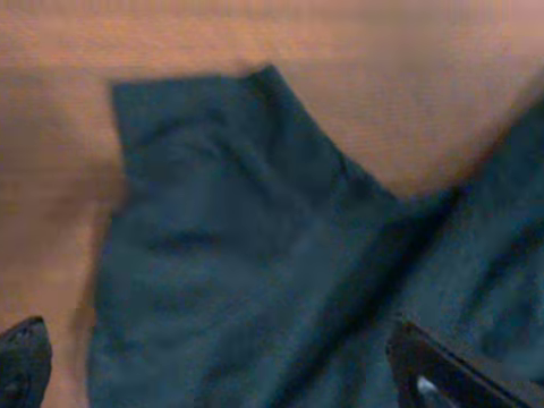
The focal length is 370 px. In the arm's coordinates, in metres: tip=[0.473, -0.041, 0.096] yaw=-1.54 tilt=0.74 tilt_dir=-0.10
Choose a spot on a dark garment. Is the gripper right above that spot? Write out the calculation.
Dark garment: at (232, 261)
Where the gripper would land: (195, 322)
Gap right in the picture ≈ 0.019 m
Gap up in the picture ≈ 0.032 m
Picture right, in the arm's axes = (cos(yaw), sin(yaw)) = (cos(-1.54), sin(-1.54)) = (0.031, -1.000)
Picture up, in the arm's axes = (-sin(yaw), cos(yaw)) = (1.000, 0.031)
Move = gap right × picture right + gap up × picture up = 0.019 × (0.031, -1.000) + 0.032 × (1.000, 0.031) = (0.033, -0.018) m
Goal = tip + move = (0.473, -0.041) + (0.033, -0.018) = (0.506, -0.059) m
Distance to move = √(0.033² + (-0.018)²) = 0.038 m
Lined up (within 0.02 m)? 0.038 ≥ 0.02, so no
